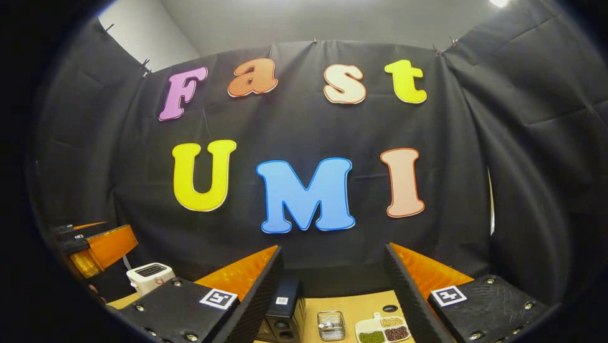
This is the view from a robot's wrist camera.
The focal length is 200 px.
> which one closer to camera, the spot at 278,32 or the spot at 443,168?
The spot at 443,168.
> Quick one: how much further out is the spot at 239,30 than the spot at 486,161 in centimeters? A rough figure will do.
76 centimeters.
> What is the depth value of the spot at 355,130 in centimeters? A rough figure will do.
70 centimeters.
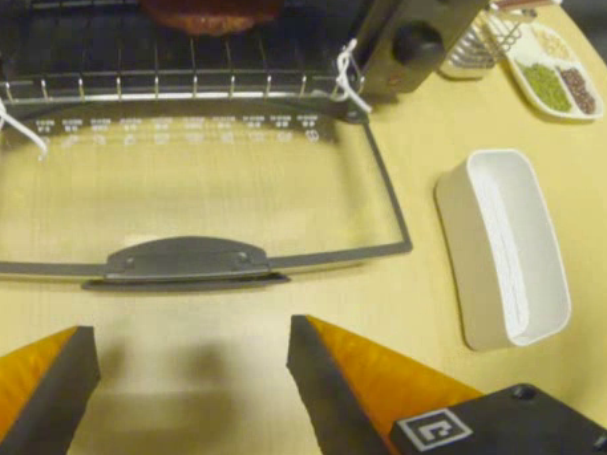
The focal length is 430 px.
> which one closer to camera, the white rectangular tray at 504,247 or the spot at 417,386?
The spot at 417,386.
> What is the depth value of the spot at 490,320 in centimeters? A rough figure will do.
26 centimeters.
